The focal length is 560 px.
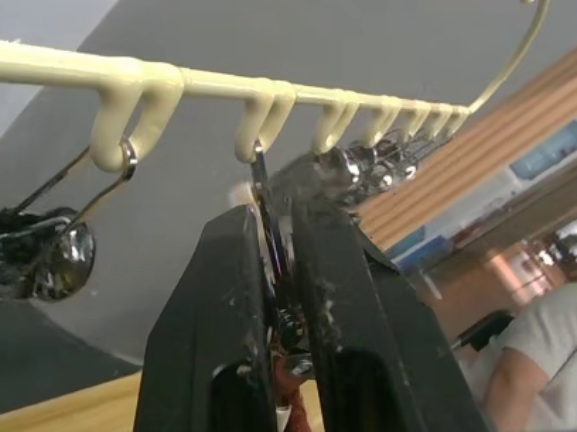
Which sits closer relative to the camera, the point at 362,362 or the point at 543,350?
the point at 362,362

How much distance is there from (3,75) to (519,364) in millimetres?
1035

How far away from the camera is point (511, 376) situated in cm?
97.3

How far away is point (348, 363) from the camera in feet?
0.218

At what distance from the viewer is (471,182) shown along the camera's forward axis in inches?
18.20

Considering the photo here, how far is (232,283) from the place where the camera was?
76mm

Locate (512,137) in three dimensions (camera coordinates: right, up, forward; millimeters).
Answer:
(172, 61, 442)

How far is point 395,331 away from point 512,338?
40.65 inches

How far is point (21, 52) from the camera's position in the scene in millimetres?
73

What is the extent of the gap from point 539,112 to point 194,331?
42.5 cm

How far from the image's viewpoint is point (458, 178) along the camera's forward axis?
462 mm

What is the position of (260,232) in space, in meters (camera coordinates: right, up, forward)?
(-0.005, -0.003, 0.096)

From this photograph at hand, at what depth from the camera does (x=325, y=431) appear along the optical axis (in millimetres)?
68

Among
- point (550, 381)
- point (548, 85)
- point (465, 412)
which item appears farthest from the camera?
point (550, 381)

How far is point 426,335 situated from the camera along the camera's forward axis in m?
0.070

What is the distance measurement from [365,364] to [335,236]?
23mm

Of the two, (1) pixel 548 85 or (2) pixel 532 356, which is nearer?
(1) pixel 548 85
